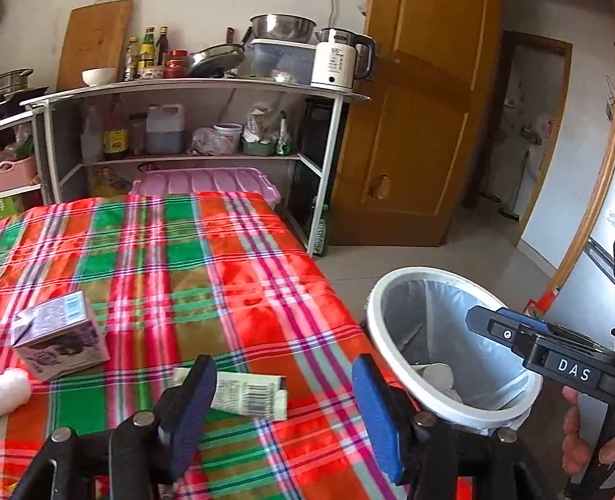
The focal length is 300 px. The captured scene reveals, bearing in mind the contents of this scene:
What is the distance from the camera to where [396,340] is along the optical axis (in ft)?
1.427

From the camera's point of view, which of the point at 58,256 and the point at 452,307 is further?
the point at 452,307

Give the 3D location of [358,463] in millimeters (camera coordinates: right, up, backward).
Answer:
(38, -143, -162)

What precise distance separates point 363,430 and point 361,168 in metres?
1.214

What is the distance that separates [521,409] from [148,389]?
340 millimetres

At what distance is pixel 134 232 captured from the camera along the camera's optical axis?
35.3 centimetres

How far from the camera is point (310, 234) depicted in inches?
48.87

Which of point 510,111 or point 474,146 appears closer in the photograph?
point 474,146

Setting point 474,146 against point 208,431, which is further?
point 474,146

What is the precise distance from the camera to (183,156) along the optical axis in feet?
3.635

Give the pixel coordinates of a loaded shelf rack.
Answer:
[200,91]

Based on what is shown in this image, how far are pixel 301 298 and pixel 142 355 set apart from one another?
6.44 inches

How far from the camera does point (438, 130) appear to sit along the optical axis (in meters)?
1.273

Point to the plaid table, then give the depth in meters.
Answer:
(191, 289), 0.278 meters

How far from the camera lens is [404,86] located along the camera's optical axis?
3.629 feet

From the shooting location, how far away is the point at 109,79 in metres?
0.703

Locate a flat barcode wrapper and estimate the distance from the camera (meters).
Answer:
(249, 393), 0.179 meters

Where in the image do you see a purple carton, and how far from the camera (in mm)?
[58, 335], 144 mm

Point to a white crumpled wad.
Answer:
(0, 398)

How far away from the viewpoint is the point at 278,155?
4.179 ft

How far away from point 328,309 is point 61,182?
41.76 inches

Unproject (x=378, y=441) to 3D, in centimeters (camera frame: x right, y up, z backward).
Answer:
(2.4, -5.9, -7.7)

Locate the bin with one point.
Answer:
(384, 338)
